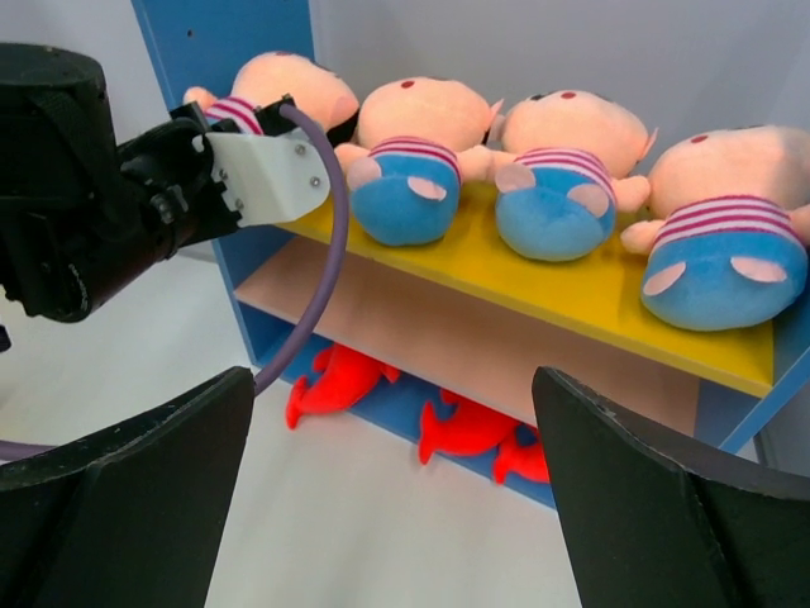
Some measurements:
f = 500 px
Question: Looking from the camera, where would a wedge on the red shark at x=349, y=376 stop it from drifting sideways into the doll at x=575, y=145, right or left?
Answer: right

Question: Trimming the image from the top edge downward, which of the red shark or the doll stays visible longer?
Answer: the red shark

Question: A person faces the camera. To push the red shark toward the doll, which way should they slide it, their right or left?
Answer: left

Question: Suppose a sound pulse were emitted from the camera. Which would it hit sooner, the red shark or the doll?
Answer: the doll

